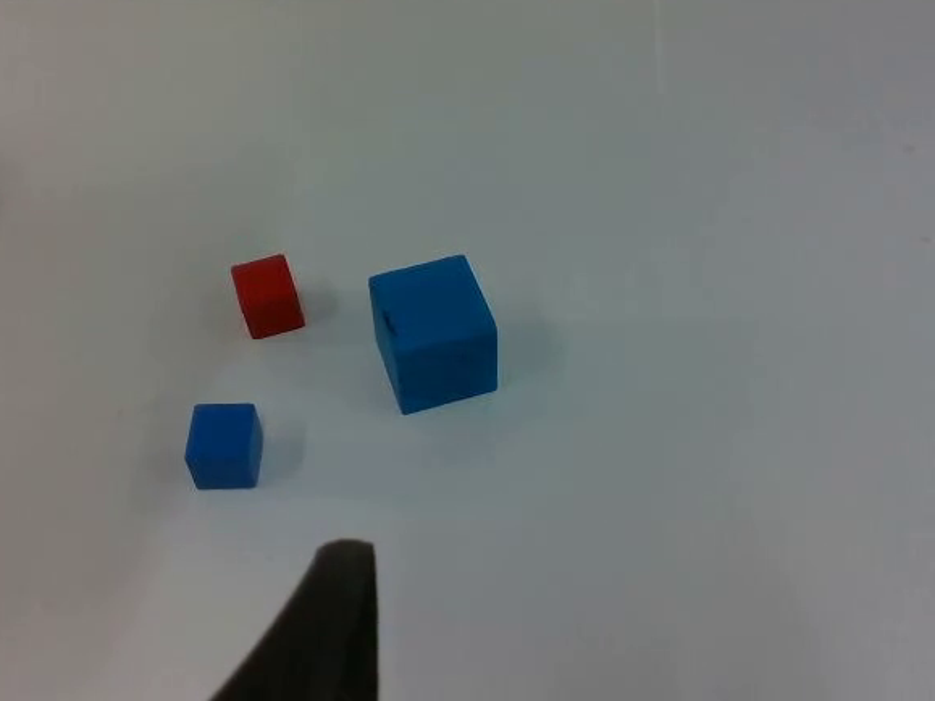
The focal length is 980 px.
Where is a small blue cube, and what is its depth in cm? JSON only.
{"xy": [430, 312], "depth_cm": 44.8}
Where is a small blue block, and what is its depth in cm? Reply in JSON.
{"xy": [226, 438], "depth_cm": 43.7}
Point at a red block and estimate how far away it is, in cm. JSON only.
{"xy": [265, 289], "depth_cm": 49.5}
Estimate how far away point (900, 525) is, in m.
0.42
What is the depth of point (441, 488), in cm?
44.5
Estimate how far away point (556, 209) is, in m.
0.56
